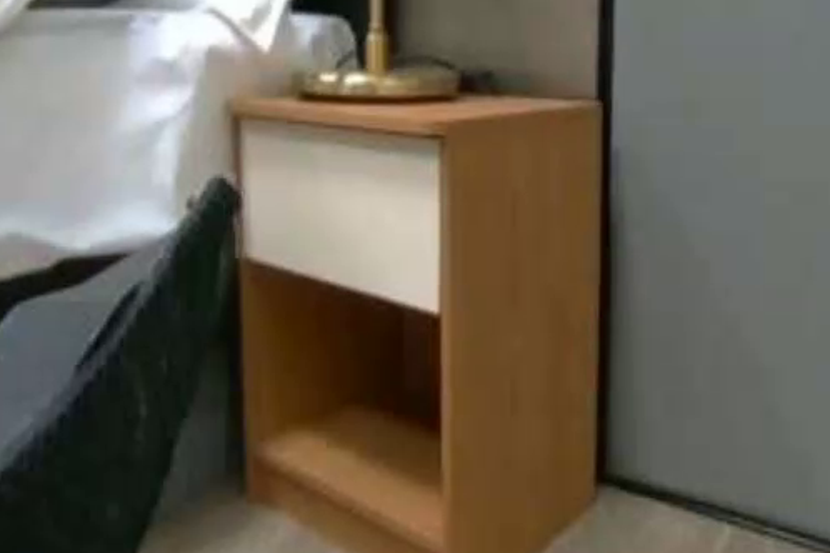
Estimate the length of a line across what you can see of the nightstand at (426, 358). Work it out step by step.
True size ≈ 48.3 cm
Edge pixels: (242, 358), (595, 358)
Size in pixels = 595 - 242 = 353 px
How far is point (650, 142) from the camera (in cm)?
108.1
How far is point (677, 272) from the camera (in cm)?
108.4
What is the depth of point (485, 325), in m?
0.917
